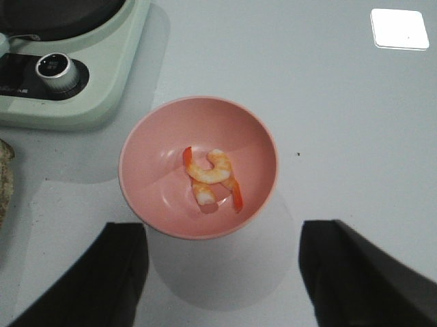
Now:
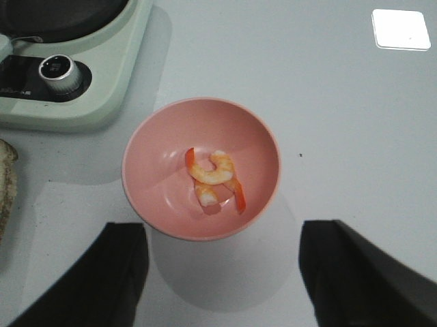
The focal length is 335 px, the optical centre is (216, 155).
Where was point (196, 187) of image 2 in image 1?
[193, 185]
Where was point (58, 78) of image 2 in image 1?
[55, 76]
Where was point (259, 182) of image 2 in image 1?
[257, 181]
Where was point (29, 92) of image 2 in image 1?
[26, 91]
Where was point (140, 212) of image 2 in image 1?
[137, 211]
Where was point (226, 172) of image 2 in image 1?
[223, 170]
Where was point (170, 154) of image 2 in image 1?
[167, 153]
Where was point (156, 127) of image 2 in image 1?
[153, 125]
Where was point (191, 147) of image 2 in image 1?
[189, 146]
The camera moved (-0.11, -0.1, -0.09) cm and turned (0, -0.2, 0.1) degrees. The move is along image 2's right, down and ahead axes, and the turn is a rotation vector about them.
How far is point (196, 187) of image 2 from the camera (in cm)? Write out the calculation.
Match in image 1: (193, 185)
Lens distortion: small
With the camera's turn undone = (193, 185) rotated by (0, 0.2, -0.1) degrees = (194, 185)
Disparity in x = 194 - 196 = -2 px, too small to triangulate
Depth ≈ 32.0 cm
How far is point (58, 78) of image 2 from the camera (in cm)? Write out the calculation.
Match in image 1: (55, 76)
Lens distortion: small
With the camera's turn undone = (55, 76) rotated by (0, 0.2, -0.1) degrees = (56, 76)
Disparity in x = 56 - 58 = -2 px, too small to triangulate
Depth ≈ 30.6 cm
